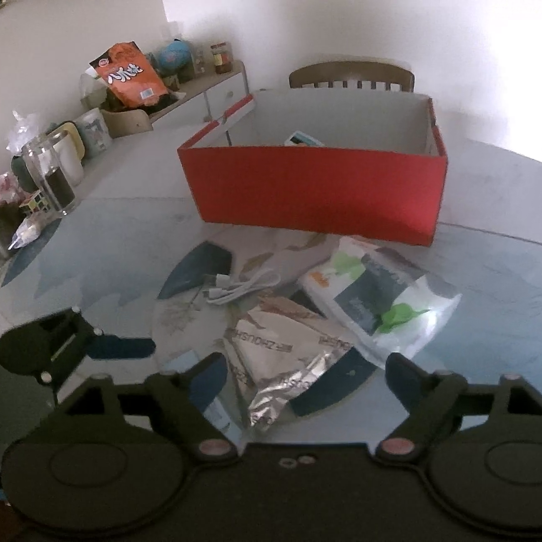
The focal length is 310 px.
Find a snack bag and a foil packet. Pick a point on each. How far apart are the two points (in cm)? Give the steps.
Snack bag: at (123, 66), depth ≈ 56.9 cm
Foil packet: at (281, 347), depth ≈ 21.3 cm
Offset across the image ≈ 78.9 cm
Depth offset = 56.9 − 21.3 = 35.6 cm
Total distance = √(offset across the image² + depth offset²) = √(78.9² + 35.6²) = 86.6 cm
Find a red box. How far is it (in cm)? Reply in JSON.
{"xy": [376, 194], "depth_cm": 28.3}
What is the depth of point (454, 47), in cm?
76.3
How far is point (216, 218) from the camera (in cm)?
36.8
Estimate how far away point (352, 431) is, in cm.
20.4
